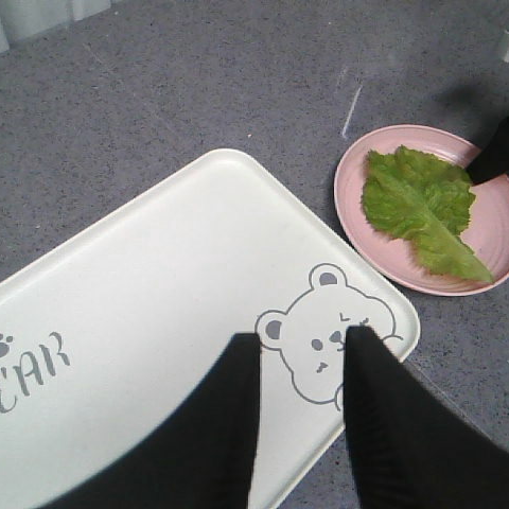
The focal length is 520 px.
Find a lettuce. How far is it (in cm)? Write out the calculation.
Pixel: (416, 198)
Opposite edges: (374, 228), (469, 208)
Size in pixels = sqrt((469 - 374)^2 + (228 - 208)^2) = 97 px
Actual size: about 10.1 cm
Distance from the camera = focal length * actual size / size in pixels = 520 * 10.1 / 97 = 54.1 cm
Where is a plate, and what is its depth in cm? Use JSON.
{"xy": [496, 235], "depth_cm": 52.2}
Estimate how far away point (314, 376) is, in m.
0.419
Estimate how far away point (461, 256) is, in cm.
47.4
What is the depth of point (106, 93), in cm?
53.3
